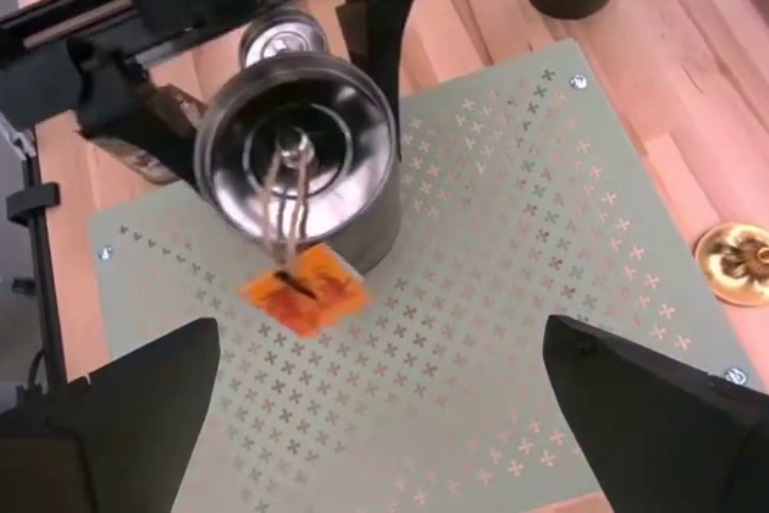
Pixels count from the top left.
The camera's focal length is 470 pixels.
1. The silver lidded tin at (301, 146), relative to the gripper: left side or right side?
Left.
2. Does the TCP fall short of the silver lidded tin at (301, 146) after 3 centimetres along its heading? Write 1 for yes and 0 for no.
1
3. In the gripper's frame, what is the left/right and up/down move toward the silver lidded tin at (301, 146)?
2.4 centimetres to the left, 3.4 centimetres up.
